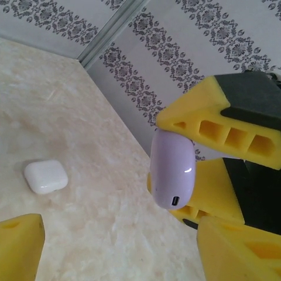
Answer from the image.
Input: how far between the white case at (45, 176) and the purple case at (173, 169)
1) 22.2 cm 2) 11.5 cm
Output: 1)
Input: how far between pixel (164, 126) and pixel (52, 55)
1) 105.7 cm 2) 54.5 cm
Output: 2)
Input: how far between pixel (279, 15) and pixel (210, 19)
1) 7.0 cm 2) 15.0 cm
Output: 2)
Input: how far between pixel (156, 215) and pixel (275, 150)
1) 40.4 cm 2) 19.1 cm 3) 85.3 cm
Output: 1)
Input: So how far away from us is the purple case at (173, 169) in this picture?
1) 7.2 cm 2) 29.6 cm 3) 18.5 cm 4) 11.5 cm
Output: 4)
